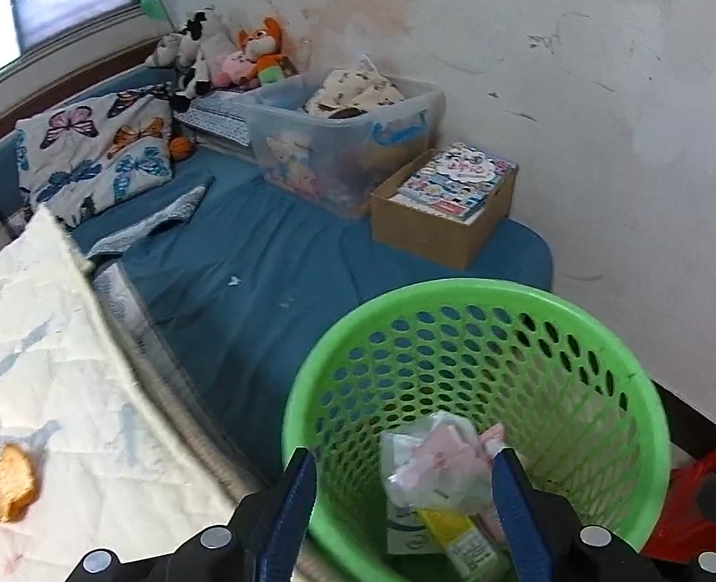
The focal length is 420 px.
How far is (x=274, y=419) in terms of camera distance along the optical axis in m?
0.58

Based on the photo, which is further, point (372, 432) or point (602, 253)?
point (602, 253)

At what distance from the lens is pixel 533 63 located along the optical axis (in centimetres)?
67.7

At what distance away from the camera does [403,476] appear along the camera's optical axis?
336 mm

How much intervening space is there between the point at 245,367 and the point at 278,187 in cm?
55.1

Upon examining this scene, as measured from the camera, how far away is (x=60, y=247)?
377 millimetres

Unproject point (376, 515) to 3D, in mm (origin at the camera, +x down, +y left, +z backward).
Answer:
(235, -15, -396)

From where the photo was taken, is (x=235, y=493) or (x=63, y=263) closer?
(x=235, y=493)

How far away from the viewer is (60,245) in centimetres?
37.8

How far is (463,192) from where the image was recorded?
808mm

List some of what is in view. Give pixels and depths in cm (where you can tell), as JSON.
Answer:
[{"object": "clear storage bin", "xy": [348, 142]}, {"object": "yellow label", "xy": [462, 546], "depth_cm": 31.0}, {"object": "blue mattress", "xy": [266, 278], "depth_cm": 79.4}, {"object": "white quilted bed", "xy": [83, 407], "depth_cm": 24.2}, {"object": "orange scrap", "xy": [1, 485]}, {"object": "green perforated basket", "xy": [639, 394], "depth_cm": 25.5}]

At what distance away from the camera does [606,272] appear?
78.1 centimetres

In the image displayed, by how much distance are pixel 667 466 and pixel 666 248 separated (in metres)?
0.62

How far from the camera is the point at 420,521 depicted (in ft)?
1.22

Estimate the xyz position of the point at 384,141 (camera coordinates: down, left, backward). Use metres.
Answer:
(-0.304, -0.048, -0.808)

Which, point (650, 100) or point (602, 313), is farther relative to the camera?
point (602, 313)

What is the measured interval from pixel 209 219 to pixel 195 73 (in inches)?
27.08

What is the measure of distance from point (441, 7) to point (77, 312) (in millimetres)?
868
